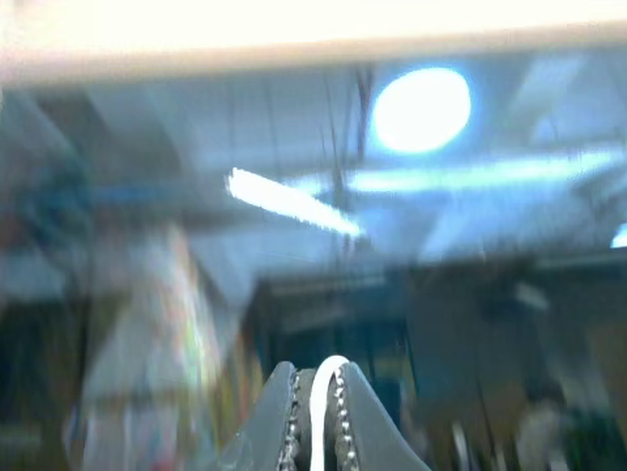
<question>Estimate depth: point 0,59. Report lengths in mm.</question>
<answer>914 mm</answer>
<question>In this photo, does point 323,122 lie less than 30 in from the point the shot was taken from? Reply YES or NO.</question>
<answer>NO</answer>
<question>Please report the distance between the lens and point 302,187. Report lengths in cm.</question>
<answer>153.2 cm</answer>
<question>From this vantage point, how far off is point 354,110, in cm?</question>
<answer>154.5 cm</answer>
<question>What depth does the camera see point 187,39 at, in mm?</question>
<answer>967 mm</answer>
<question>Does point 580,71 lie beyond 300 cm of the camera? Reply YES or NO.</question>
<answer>NO</answer>
